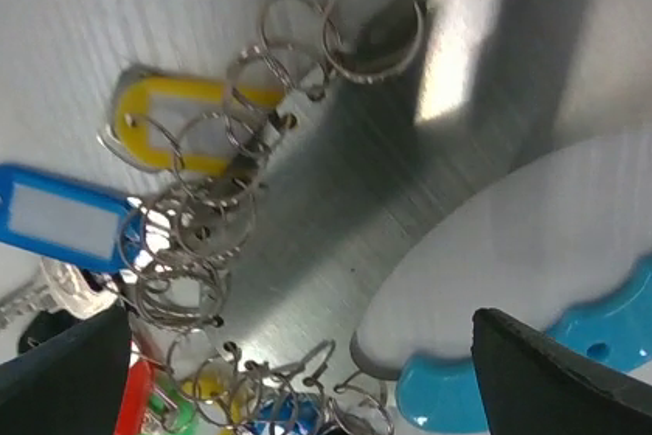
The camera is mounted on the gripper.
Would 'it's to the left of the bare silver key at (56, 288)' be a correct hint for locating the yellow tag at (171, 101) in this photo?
no
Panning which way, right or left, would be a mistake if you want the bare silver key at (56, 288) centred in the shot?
right
